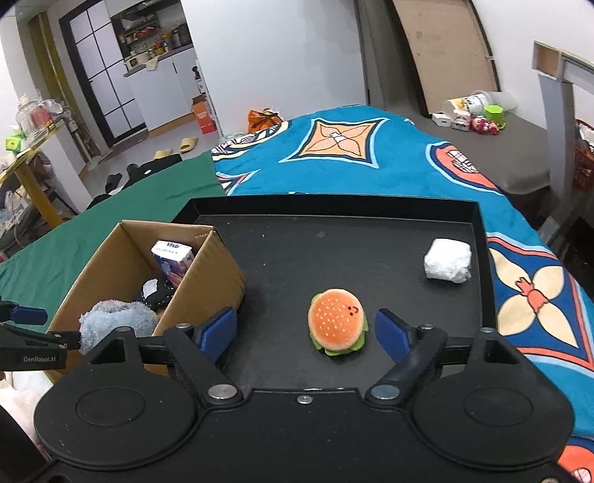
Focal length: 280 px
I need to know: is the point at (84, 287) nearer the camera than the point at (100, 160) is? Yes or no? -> yes
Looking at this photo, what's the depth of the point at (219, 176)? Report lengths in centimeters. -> 49.8
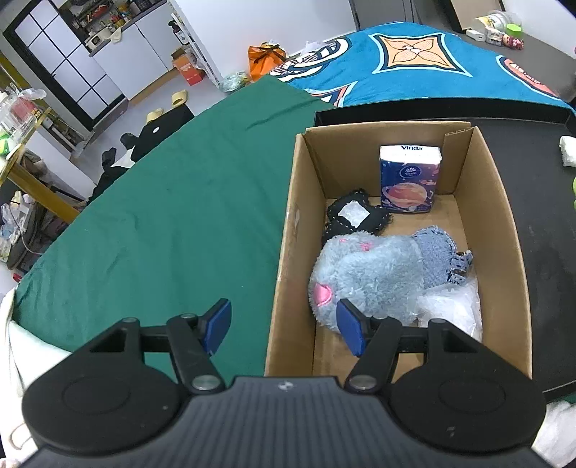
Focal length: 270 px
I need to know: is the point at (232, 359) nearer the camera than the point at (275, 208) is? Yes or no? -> yes
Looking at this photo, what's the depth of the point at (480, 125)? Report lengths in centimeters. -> 24.9
